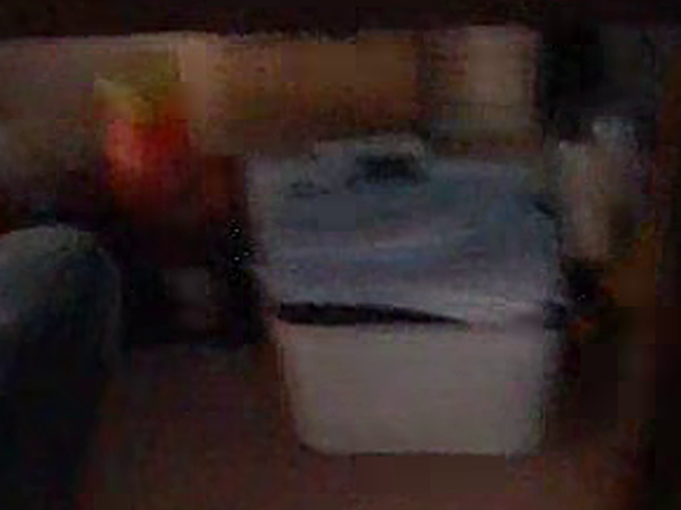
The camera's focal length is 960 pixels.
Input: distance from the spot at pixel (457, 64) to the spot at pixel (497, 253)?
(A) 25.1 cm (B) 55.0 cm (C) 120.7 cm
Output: (A)
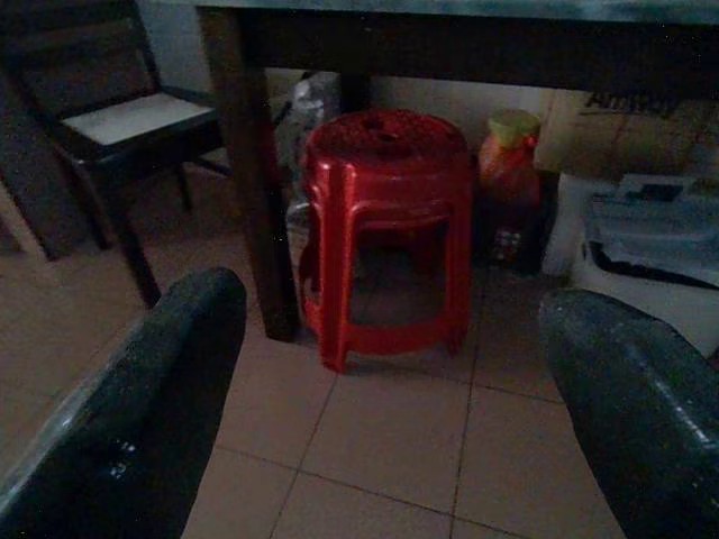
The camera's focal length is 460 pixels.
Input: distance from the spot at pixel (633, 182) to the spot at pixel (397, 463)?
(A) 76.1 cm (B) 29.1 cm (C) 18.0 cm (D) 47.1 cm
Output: (A)
